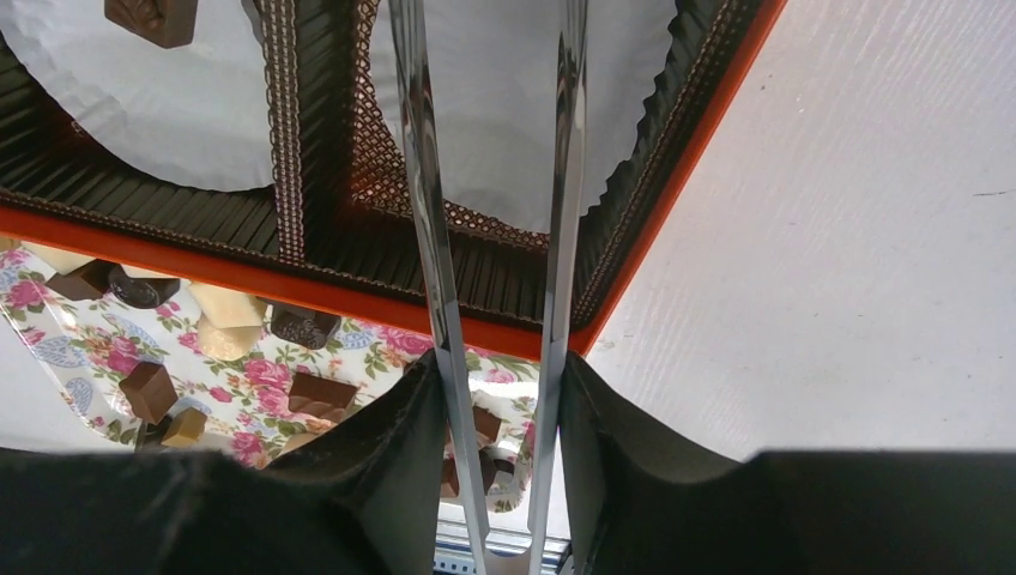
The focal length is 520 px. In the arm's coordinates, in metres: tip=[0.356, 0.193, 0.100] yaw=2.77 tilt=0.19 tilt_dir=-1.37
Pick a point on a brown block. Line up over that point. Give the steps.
Brown block: pixel (146, 386)
Spot straight below the gripper: (522, 227)
Gap right in the image ≈ -0.216 m
Gap up in the image ≈ -0.125 m
Image right, in the arm's axes = (cos(yaw), sin(yaw)) = (cos(2.77), sin(2.77)) = (-0.932, 0.363)
Image up, in the arm's axes = (-sin(yaw), cos(yaw)) = (-0.363, -0.932)
Move = gap right × image right + gap up × image up = -0.216 × (-0.932, 0.363) + (-0.125) × (-0.363, -0.932) = (0.247, 0.038) m
Target = tip + move = (0.356, 0.193) + (0.247, 0.038) = (0.603, 0.231) m
Length of the move = √(0.247² + 0.038²) = 0.250 m
Lined up before moving (within 0.02 m)? 0.250 ≥ 0.02, so no
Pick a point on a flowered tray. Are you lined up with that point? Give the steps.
Flowered tray: pixel (90, 338)
Spot straight below the gripper: (522, 227)
Gap right in the image ≈ -0.251 m
Gap up in the image ≈ -0.104 m
Image right, in the arm's axes = (cos(yaw), sin(yaw)) = (cos(2.77), sin(2.77)) = (-0.932, 0.363)
Image up, in the arm's axes = (-sin(yaw), cos(yaw)) = (-0.363, -0.932)
Move = gap right × image right + gap up × image up = -0.251 × (-0.932, 0.363) + (-0.104) × (-0.363, -0.932) = (0.272, 0.006) m
Target = tip + move = (0.356, 0.193) + (0.272, 0.006) = (0.628, 0.199) m
Length of the move = √(0.272² + 0.006²) = 0.272 m
Lined up (within 0.02 m)? 0.272 ≥ 0.02, so no
